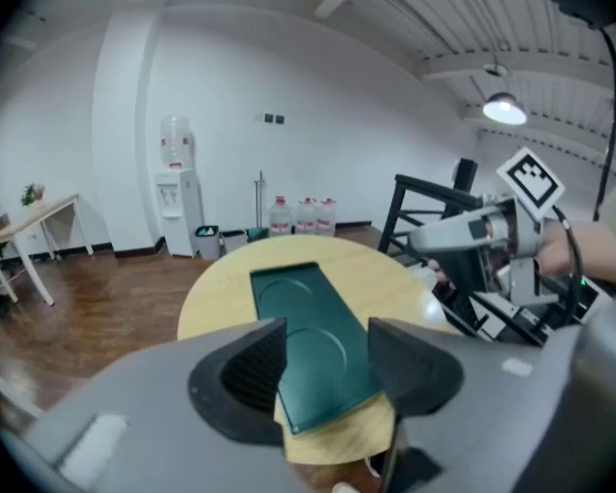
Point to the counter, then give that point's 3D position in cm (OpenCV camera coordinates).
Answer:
[382,277], at (20.8, 8.8, 43.3)

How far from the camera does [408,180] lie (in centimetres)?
78.3

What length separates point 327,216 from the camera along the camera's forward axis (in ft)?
6.57

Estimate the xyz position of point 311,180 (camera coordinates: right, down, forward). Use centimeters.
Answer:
(4.0, -78.9, 188.2)

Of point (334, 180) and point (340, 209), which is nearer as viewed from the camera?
point (334, 180)

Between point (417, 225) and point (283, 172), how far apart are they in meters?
1.45

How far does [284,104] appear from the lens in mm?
1350

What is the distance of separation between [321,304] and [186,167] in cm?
165.9

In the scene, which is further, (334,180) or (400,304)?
(334,180)

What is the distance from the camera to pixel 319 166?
72.07 inches

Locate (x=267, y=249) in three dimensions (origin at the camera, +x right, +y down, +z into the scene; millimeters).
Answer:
(-124, 10, 505)

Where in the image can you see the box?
(293,298)

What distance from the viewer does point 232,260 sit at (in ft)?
1.44

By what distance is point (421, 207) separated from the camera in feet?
8.05

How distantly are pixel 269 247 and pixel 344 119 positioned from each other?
1.92 m

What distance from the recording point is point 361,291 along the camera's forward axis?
1.254 feet

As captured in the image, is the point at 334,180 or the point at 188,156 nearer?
the point at 188,156

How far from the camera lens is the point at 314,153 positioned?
1727mm

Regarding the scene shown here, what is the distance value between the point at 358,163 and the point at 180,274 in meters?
2.34
